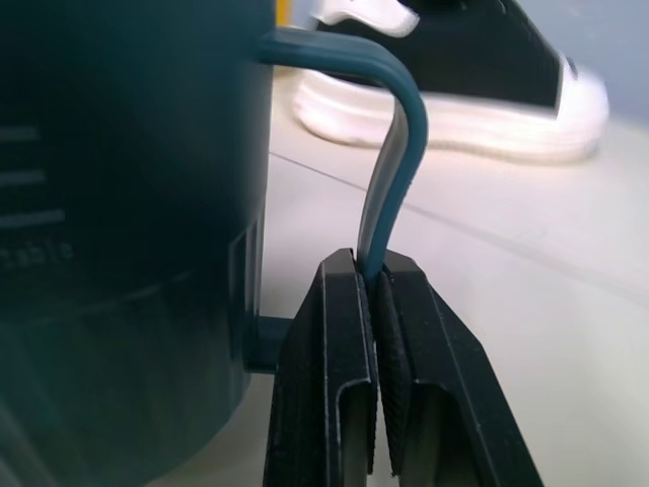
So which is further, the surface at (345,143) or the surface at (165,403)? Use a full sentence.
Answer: Of the pair the surface at (345,143) and the surface at (165,403), the one farther out is the surface at (345,143).
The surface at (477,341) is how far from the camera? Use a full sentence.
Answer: The distance between the lens and the surface at (477,341) is 0.065m.
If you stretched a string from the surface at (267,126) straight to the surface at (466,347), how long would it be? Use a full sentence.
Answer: The vector from the surface at (267,126) to the surface at (466,347) has a length of 0.052m.
